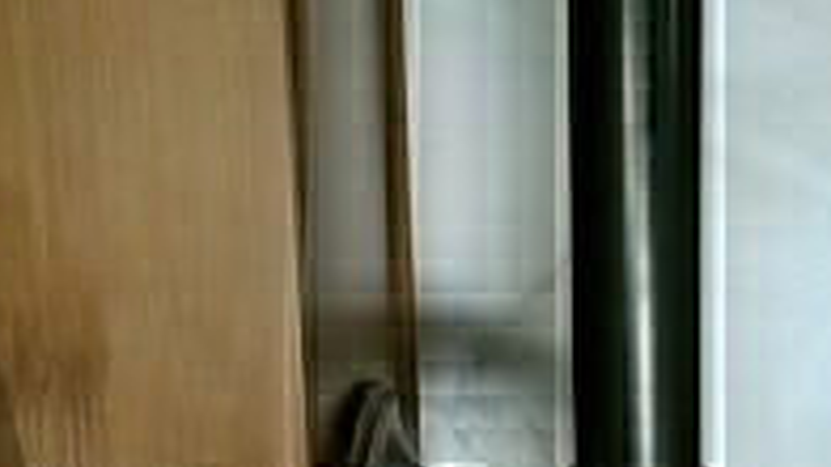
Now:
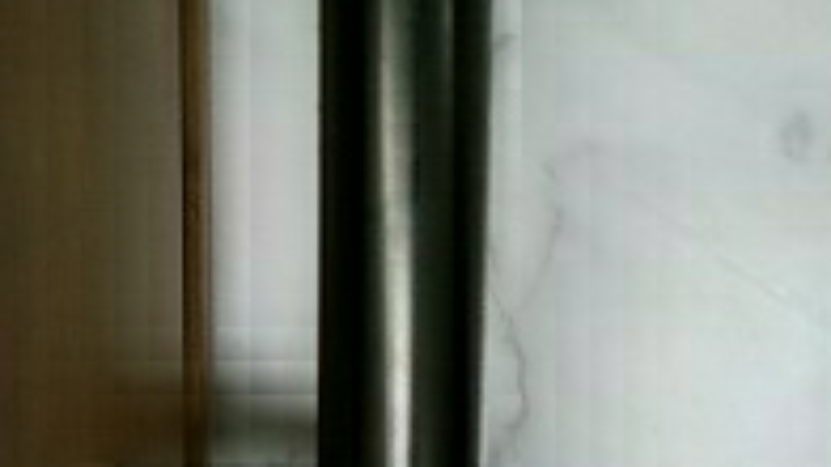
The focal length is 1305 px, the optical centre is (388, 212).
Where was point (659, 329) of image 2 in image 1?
[787, 227]
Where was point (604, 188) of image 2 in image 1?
[736, 116]
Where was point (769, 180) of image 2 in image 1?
out of view
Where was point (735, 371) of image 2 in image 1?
out of view
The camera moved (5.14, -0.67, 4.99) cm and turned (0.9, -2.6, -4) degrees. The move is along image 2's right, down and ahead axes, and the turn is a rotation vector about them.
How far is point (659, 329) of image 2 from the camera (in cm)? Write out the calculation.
Match in image 1: (787, 227)
Lens distortion: small
Without the rotation = (787, 227) rotated by (-0.9, 2.6, 4) degrees = (850, 278)
Shift in x = 850 - 659 = 191 px
Pixels from centre = 850 - 388 = 462 px
Depth = (focal length · move right - pixels from centre · move ahead) / shift = (1305 · 5.14 - 462 · 4.99) / 191 = (6707.7 - 2305.38) / 191 = 4402.32 / 191 = 23.0 cm
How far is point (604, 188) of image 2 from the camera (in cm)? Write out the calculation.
Match in image 1: (736, 116)
Lens distortion: small
Without the rotation = (736, 116) rotated by (-0.9, 2.6, 4) degrees = (805, 162)
Shift in x = 805 - 604 = 201 px
Pixels from centre = 805 - 388 = 417 px
Depth = (focal length · move right - pixels from centre · move ahead) / shift = (1305 · 5.14 - 417 · 4.99) / 201 = (6707.7 - 2080.83) / 201 = 4626.87 / 201 = 23.0 cm
